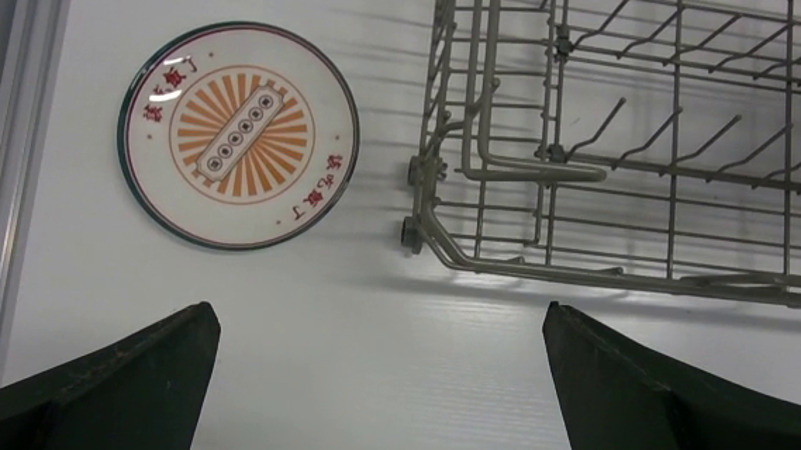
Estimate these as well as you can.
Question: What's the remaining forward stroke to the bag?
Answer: I don't see any bag in this image.

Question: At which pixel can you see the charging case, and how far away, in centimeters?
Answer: I don't see the charging case anywhere in the frame.

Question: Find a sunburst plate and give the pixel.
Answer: (240,137)

